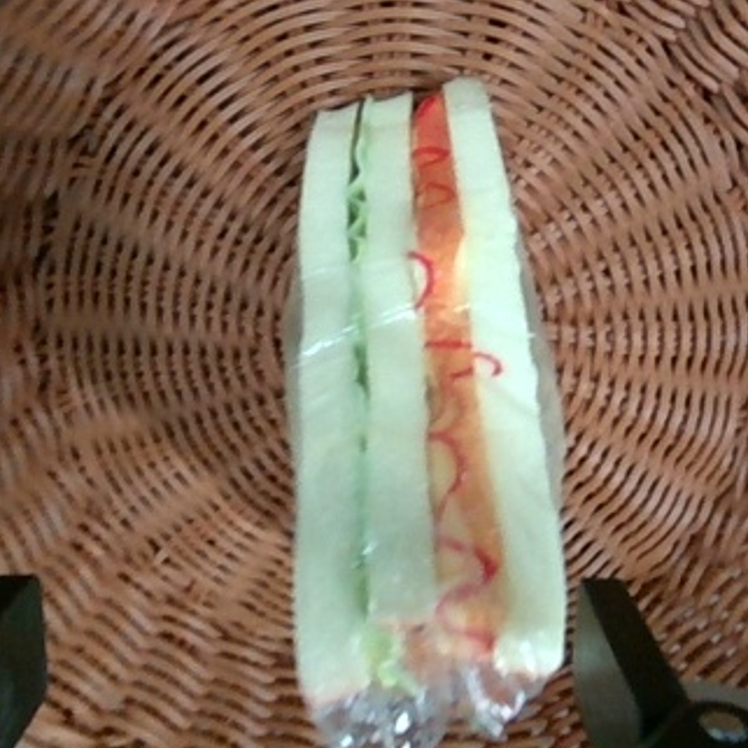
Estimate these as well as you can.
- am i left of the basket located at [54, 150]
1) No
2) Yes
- 1) No
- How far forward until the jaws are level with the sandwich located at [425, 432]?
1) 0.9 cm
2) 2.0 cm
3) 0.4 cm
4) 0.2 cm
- 2) 2.0 cm
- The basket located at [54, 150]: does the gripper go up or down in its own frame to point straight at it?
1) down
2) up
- 2) up
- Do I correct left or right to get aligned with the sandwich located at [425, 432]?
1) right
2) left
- 1) right
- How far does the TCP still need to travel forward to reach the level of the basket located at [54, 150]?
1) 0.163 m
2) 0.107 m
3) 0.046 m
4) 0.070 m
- 2) 0.107 m
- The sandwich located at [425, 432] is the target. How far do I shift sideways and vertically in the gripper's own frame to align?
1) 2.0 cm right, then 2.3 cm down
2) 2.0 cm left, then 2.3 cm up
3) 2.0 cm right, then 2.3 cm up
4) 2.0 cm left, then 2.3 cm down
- 3) 2.0 cm right, then 2.3 cm up
